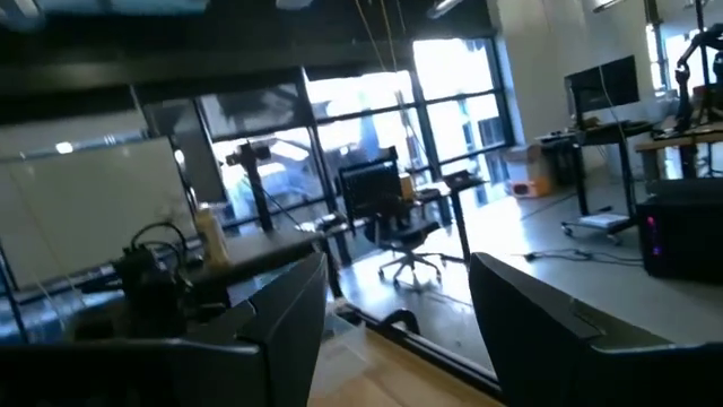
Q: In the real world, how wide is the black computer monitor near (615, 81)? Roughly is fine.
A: 14 inches
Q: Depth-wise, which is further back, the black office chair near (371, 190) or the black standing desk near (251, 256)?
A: the black office chair
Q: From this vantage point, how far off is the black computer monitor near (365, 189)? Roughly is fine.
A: 107 inches
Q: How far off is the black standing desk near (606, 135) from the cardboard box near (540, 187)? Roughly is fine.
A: 95 inches
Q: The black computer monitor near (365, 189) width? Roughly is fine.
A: 13 inches
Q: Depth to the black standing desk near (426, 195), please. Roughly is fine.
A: 122 inches
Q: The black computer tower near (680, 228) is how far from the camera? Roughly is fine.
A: 91 inches
